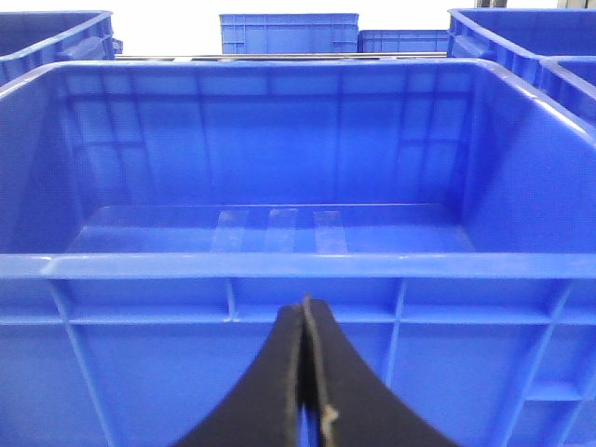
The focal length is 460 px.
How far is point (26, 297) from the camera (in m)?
0.185
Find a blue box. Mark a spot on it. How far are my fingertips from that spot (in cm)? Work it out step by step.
Where the fingertips would meet: pixel (306, 338), depth ≈ 11.7 cm
Blue box: pixel (247, 33), depth ≈ 139.1 cm
Ahead = object depth - fingertip depth = 139.1 - 11.7 = 127.4 cm
Right of the fingertips ≈ -14.7 cm
Down from the fingertips ≈ -57.4 cm
Straight-line distance = sqrt(ahead^2 + right^2 + down^2) = sqrt(127.4^2 + (-14.7)^2 + (-57.4)^2) = 140.5 cm
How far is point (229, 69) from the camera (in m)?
0.437
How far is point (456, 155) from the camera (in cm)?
48.6
